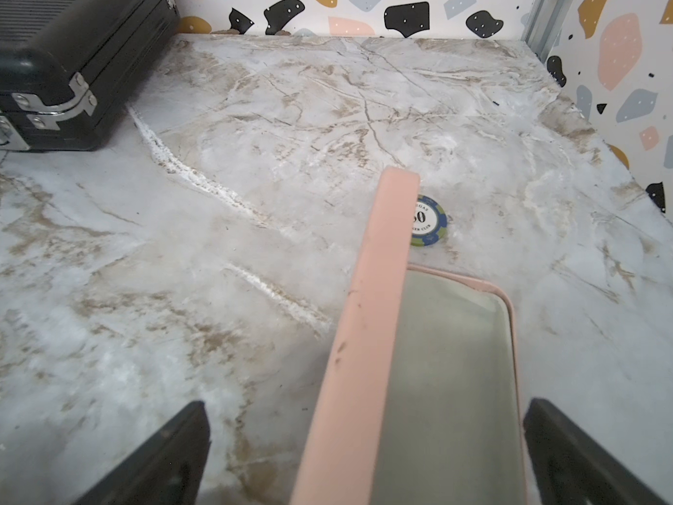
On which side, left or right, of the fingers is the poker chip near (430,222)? right
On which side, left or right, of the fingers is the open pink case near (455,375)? right
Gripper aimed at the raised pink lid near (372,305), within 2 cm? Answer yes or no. No.
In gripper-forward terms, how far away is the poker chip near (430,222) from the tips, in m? 0.132
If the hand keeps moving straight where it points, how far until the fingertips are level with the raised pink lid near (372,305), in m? 0.007
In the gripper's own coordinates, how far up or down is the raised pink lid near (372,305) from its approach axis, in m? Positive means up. 0.033
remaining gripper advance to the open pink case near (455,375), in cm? 5.1
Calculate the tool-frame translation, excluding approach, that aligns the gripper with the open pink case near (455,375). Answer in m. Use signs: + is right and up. 0.040, -0.041
